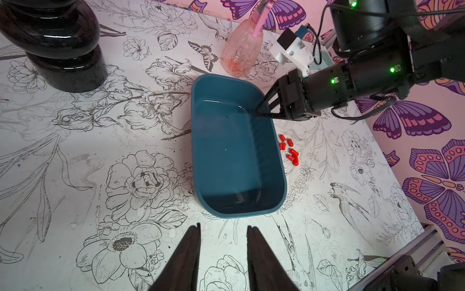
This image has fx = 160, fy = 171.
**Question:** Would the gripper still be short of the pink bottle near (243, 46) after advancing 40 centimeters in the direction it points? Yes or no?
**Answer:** No.

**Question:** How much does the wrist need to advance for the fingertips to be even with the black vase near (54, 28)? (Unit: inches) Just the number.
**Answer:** 6.5

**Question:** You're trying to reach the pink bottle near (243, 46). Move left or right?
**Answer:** right

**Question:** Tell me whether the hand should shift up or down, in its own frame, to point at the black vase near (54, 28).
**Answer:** up

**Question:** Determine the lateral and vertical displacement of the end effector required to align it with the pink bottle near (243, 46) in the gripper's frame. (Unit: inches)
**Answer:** 1.6 right / 4.0 up

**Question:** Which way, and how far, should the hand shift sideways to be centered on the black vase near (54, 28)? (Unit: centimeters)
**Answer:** 20.0 left

